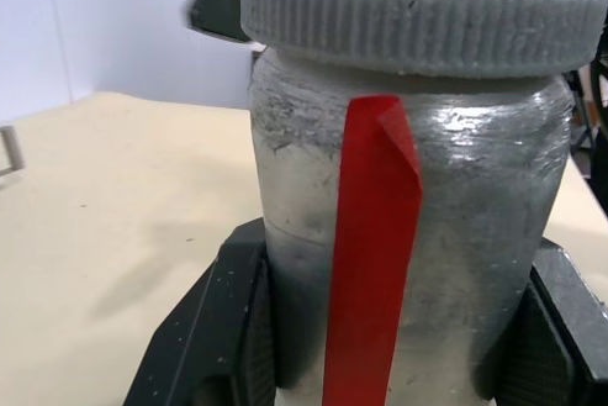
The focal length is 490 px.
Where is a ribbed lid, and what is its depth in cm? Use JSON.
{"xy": [424, 6], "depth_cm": 5.4}
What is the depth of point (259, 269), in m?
0.072
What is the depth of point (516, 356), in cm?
7.4
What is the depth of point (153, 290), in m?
0.348
